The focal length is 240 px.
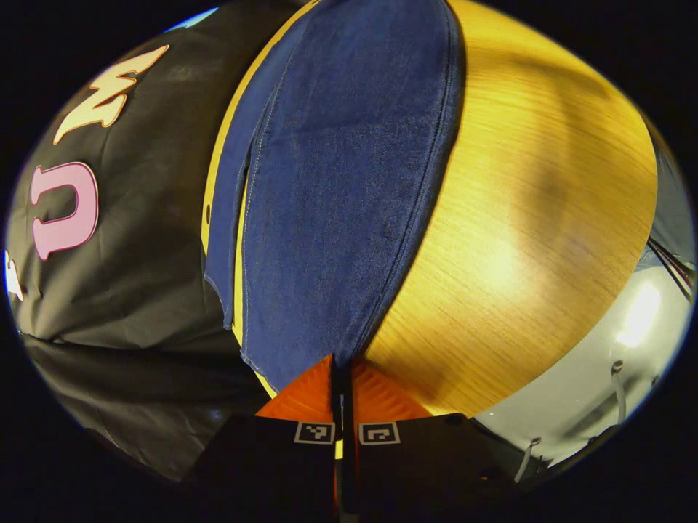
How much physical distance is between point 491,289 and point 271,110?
26.9 cm

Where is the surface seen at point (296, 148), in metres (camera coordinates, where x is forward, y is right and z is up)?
(0.165, -0.042, 0.104)

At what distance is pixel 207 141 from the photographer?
0.483 metres

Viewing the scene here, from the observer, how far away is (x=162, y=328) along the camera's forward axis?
0.619 metres

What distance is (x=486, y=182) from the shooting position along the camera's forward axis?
0.250ft

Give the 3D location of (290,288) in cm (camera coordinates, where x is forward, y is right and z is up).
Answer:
(18.5, -4.8, -2.5)

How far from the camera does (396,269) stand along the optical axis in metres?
0.111

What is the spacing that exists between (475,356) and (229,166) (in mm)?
420

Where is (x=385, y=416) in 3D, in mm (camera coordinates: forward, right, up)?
(74, 15, -71)

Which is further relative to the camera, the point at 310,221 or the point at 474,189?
the point at 310,221

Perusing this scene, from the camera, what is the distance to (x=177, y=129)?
0.379m

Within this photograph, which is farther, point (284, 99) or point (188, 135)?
point (188, 135)

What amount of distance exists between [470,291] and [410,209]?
5.0 cm

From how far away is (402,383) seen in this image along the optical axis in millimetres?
116

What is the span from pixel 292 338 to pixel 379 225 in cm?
14.1

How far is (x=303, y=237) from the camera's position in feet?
0.542

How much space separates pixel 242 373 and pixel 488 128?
838mm

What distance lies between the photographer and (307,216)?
159mm

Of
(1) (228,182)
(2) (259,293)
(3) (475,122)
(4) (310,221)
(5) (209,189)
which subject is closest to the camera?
(3) (475,122)

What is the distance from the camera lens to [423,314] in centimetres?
10.4

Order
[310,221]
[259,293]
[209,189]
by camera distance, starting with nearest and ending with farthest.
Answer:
[310,221]
[259,293]
[209,189]

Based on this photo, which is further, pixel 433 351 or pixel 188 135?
pixel 188 135

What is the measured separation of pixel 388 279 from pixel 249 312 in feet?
0.714
